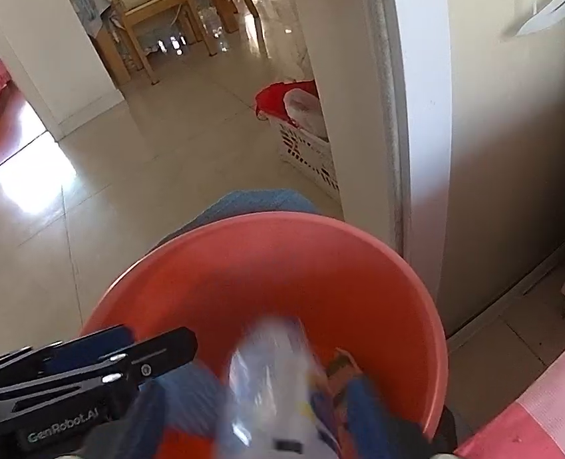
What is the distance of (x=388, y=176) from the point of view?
35.7 centimetres

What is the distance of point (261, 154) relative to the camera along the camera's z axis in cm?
129.0

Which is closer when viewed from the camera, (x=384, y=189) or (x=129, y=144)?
(x=384, y=189)

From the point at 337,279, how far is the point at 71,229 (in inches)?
51.44

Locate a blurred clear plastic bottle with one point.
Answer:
(276, 440)

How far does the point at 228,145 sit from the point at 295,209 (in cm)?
108.1

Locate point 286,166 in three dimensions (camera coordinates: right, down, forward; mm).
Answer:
(13, -188, 1209)

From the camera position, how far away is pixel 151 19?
75.65 inches

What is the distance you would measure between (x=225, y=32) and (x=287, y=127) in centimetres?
162.2

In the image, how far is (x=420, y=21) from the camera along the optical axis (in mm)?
236

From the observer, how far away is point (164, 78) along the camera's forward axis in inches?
80.85

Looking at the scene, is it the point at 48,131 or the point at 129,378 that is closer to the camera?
the point at 129,378

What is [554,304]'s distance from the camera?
0.672 m

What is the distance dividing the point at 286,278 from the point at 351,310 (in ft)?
0.180

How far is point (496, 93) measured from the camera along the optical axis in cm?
36.9

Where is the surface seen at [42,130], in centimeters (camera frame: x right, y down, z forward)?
(-146.6, -66.0, 216.9)

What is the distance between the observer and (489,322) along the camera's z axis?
2.266 ft

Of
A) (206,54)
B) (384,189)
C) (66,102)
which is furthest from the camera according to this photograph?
(206,54)
